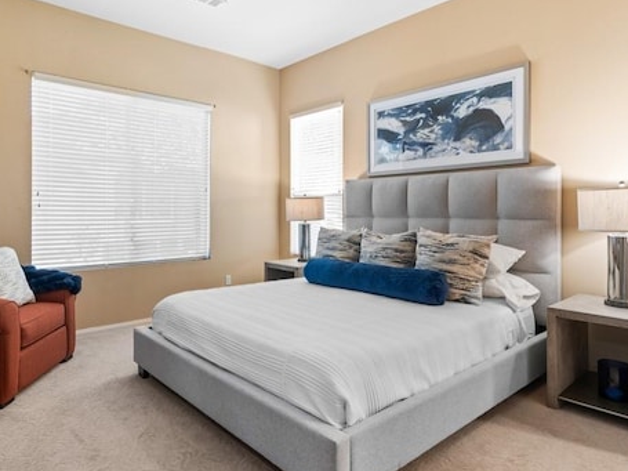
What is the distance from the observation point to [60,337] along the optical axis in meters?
2.95

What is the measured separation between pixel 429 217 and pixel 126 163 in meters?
2.86

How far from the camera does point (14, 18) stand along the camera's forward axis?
3378mm

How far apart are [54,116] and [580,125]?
4.11 metres

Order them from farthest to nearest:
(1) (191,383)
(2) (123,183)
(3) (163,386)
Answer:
1. (2) (123,183)
2. (3) (163,386)
3. (1) (191,383)

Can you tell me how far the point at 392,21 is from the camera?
4.05 m

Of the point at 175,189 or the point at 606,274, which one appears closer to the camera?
the point at 606,274

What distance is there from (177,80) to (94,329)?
2615 millimetres

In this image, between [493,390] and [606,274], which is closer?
[493,390]

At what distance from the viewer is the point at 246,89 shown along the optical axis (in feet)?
16.2

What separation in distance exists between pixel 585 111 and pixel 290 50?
294cm

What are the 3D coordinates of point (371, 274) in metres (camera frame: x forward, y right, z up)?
(2.90, 0.38, -0.27)

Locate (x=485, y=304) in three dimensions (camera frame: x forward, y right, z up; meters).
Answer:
(2.69, 1.05, -0.43)

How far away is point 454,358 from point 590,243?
5.03 feet

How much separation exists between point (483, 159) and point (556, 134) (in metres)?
0.50

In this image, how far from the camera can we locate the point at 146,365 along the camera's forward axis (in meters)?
2.66

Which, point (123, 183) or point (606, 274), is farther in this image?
point (123, 183)

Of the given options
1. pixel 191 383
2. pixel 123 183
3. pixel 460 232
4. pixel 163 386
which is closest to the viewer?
pixel 191 383

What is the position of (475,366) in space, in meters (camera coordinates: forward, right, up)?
(2.24, 0.83, -0.68)

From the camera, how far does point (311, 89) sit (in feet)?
16.0

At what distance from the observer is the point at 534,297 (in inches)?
116

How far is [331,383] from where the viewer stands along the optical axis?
1592mm

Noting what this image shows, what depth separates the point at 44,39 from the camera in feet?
11.6
